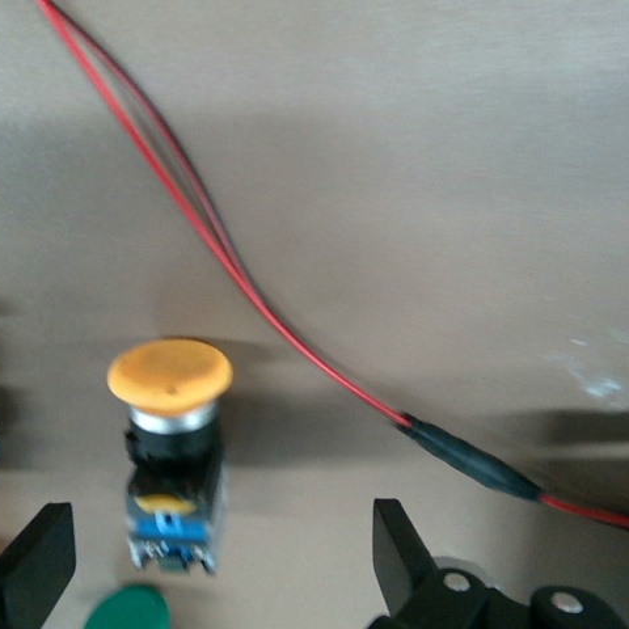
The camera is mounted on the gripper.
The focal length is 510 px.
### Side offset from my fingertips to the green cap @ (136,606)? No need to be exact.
left 4 cm

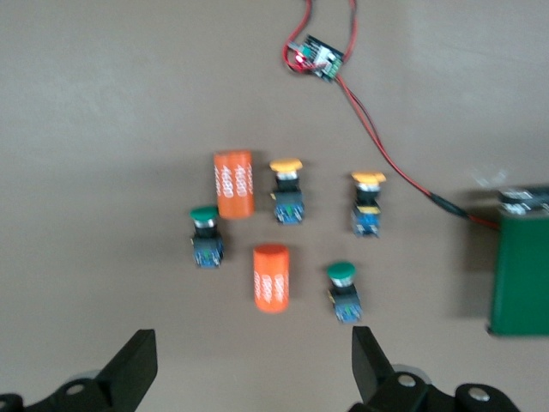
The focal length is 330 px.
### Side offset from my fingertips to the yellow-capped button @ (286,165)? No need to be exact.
right 2 cm

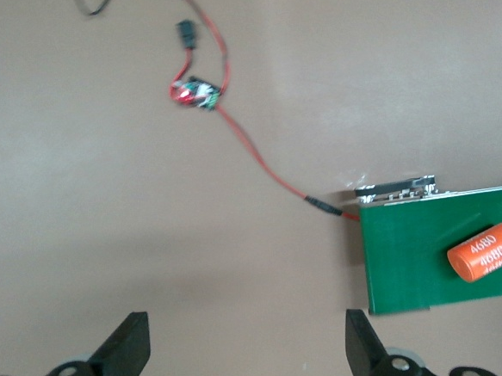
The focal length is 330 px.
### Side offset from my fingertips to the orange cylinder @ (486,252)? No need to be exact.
right 28 cm

